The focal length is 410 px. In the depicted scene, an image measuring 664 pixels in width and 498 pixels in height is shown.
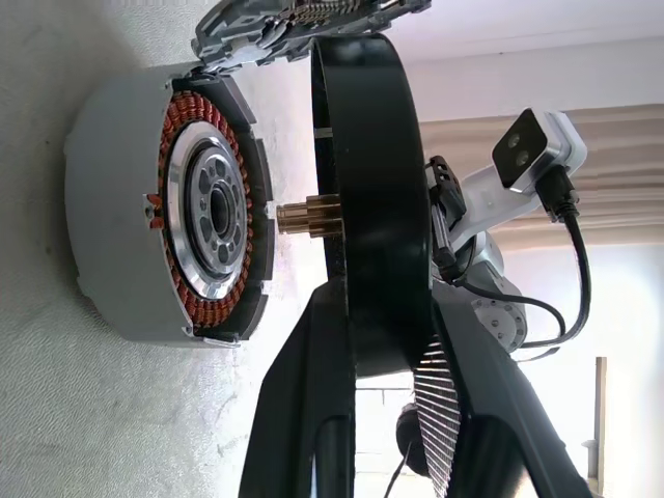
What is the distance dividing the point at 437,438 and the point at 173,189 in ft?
0.300

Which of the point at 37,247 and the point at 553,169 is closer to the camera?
the point at 37,247

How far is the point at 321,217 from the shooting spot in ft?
0.325

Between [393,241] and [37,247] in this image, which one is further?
[37,247]

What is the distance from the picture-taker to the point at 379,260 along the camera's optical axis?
0.237 ft

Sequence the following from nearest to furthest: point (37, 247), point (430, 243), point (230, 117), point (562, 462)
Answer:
point (562, 462) < point (430, 243) < point (37, 247) < point (230, 117)

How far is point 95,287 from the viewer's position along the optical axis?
102 millimetres

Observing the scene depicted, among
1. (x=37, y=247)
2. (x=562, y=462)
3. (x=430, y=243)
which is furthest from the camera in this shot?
(x=37, y=247)

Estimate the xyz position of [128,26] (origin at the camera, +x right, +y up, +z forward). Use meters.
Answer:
(-0.068, 0.077, 0.135)

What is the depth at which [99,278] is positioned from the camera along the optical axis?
10.1cm

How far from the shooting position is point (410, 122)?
7.6cm

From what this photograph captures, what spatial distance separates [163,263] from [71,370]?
4.2 cm

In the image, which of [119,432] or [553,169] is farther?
[553,169]

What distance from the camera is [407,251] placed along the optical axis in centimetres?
7.2

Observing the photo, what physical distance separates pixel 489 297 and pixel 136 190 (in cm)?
26.5

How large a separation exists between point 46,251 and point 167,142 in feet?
0.138

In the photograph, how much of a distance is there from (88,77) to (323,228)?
3.29 inches

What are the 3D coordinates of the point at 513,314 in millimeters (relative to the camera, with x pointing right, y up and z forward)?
(138, -47, 302)

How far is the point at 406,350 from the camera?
80mm

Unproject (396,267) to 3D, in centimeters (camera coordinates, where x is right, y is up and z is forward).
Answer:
(1.2, -0.3, 7.3)

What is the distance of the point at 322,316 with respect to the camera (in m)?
0.077

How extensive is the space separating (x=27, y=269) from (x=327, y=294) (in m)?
0.071

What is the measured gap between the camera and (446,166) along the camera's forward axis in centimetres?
26.6
